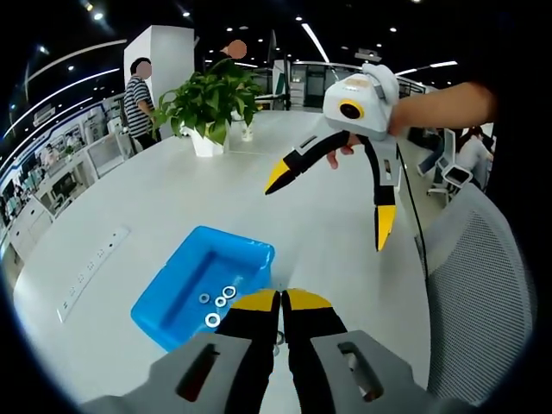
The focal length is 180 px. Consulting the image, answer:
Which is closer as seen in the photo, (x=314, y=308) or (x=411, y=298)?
(x=314, y=308)

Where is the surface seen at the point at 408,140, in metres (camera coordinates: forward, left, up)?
(3.800, -3.485, 1.845)

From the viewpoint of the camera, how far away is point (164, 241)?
28.6 centimetres

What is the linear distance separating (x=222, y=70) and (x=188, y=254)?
55.0cm

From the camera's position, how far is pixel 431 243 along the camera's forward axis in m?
0.252

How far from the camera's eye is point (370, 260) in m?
0.257

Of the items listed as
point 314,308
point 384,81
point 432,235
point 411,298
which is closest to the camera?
point 314,308

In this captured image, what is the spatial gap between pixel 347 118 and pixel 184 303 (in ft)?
0.996

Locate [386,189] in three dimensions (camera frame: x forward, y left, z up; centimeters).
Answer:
(17.2, -11.5, 2.0)

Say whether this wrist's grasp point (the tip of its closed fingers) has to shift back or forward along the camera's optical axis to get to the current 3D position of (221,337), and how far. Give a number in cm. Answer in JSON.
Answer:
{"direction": "back", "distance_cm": 6.2}

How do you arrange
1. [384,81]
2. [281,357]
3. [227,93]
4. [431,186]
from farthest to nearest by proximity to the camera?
[431,186]
[227,93]
[281,357]
[384,81]

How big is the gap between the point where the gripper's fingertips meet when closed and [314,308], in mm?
38

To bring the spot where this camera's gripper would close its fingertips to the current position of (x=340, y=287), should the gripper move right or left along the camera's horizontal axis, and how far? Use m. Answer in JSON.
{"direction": "right", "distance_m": 0.079}

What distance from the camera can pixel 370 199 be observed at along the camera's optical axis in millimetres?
388

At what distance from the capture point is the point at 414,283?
211mm

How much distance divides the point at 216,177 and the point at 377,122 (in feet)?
1.385

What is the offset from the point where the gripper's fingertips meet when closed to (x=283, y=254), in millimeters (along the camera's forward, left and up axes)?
(157, -2, -13)

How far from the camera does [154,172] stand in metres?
0.534

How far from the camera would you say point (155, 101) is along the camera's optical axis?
2014 mm

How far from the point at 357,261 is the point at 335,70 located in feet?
19.784

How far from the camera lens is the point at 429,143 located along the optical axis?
3.366m

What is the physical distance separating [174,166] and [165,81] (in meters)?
2.850

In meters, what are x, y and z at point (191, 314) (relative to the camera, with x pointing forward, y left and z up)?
(0.184, 0.114, -0.136)

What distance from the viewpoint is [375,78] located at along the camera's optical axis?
0.137 meters

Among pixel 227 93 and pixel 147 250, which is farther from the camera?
pixel 227 93

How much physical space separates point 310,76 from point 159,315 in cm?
621.8

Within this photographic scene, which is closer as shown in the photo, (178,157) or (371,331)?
(371,331)
